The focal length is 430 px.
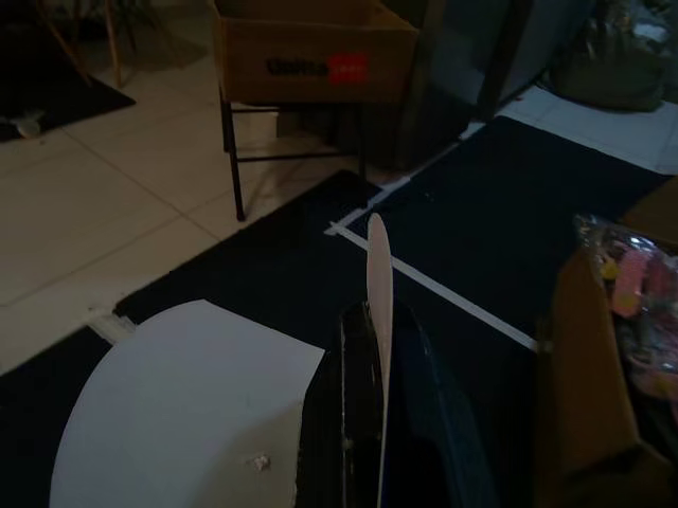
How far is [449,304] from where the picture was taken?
1.07 metres

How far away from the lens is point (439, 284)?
3.677 feet

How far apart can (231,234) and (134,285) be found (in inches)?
11.16

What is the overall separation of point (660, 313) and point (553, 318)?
0.26 metres

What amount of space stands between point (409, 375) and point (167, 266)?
1.12 metres

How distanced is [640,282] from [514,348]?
37.2 centimetres

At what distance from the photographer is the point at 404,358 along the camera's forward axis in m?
0.07

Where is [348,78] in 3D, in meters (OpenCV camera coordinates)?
(0.018, -0.385, 0.979)

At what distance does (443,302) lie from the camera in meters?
1.07

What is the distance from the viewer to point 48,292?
1.00 metres

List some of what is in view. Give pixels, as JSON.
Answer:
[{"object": "paper", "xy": [192, 412]}]

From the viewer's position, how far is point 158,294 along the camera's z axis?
101.5 cm

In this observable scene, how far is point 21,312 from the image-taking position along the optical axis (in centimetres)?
95.6

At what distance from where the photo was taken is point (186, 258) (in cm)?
111.7

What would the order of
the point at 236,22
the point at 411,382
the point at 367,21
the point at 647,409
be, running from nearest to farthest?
1. the point at 411,382
2. the point at 647,409
3. the point at 236,22
4. the point at 367,21

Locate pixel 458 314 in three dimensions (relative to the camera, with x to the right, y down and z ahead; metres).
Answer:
(0.285, 0.159, 1.047)

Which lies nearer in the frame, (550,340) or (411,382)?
(411,382)

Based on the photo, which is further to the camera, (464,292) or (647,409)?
(464,292)
